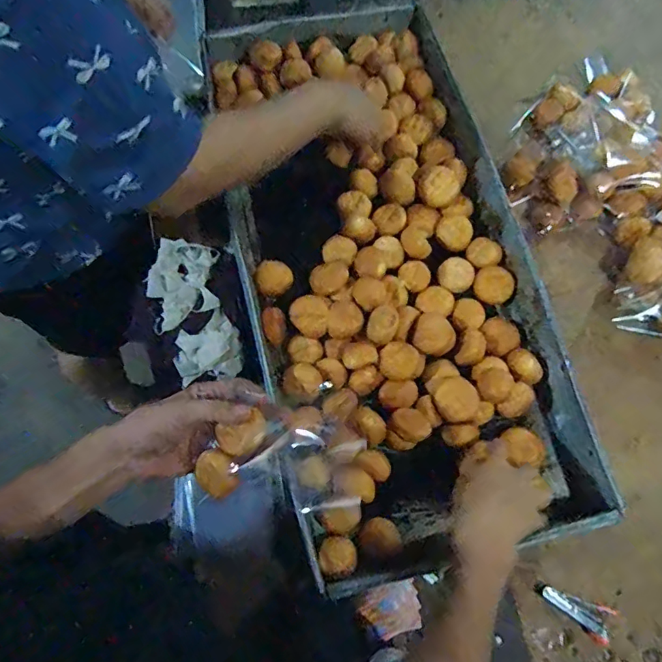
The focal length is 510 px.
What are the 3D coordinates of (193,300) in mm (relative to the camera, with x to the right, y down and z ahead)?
(-181, -39, 666)

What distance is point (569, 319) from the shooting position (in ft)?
2.543

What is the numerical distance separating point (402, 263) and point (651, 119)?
1.863 ft

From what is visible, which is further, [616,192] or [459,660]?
[616,192]

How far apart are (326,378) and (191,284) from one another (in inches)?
8.69

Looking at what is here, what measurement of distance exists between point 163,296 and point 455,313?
40.0 centimetres

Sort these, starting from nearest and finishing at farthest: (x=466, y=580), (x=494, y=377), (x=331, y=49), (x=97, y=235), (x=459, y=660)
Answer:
(x=459, y=660) < (x=466, y=580) < (x=494, y=377) < (x=97, y=235) < (x=331, y=49)

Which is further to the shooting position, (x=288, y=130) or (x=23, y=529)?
(x=288, y=130)

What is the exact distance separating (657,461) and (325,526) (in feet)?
1.590

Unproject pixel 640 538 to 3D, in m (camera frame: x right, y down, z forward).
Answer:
(0.413, 0.278, 0.682)

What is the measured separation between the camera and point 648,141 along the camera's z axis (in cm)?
85.9

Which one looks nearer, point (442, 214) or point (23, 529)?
point (23, 529)

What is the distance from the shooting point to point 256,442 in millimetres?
469

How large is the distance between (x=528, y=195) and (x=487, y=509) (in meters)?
0.557

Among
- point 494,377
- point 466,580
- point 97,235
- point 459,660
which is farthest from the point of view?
point 97,235

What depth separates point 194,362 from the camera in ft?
2.176

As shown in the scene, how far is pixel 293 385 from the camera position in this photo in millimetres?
646

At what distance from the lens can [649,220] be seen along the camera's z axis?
813 millimetres

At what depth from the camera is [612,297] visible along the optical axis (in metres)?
0.786

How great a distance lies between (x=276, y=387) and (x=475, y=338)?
270mm

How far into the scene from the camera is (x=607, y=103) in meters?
0.909

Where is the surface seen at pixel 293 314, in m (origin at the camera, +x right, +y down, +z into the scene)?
(-0.048, -0.021, 0.657)

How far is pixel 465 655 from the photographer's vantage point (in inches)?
15.69
